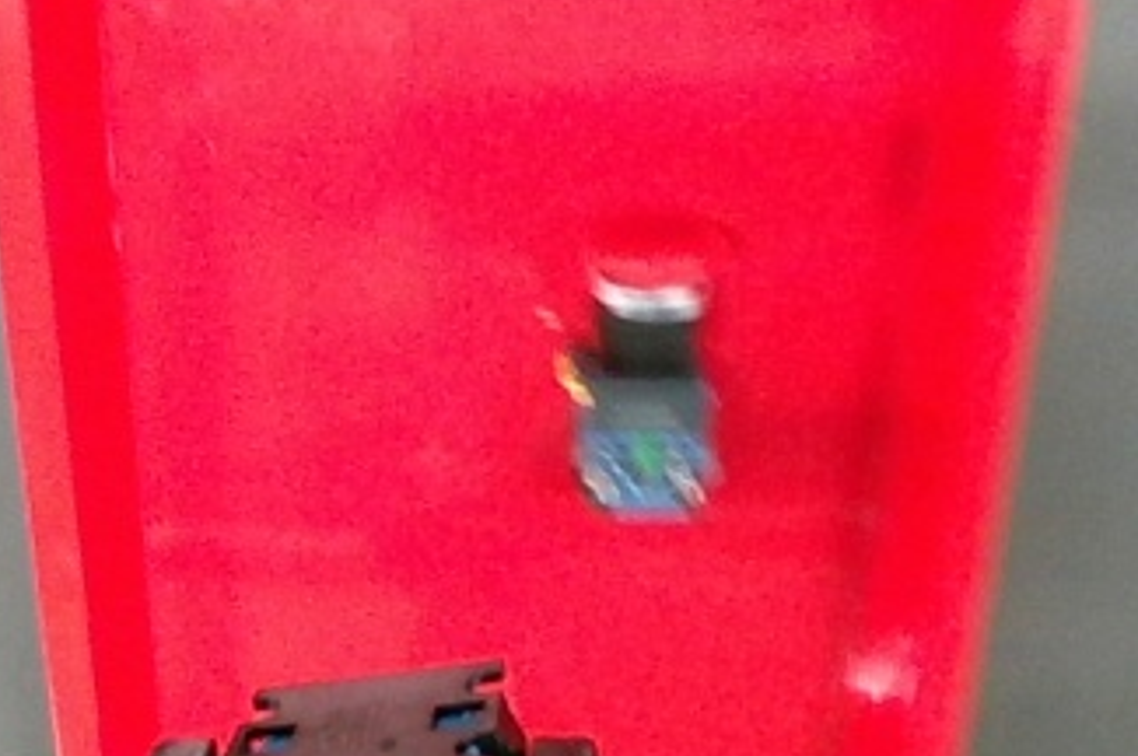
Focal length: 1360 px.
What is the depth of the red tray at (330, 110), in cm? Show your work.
Real size: about 26.5 cm
Opposite edges: (15, 387), (1020, 404)
Size in the image = sqrt((1020 - 15)^2 + (404 - 387)^2) = 1005 px
Distance from the camera = focal length * real size / size in the image = 1360 * 26.5 / 1005 = 35.9 cm
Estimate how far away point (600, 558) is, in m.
0.406
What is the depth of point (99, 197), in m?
0.362
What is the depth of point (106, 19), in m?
0.349
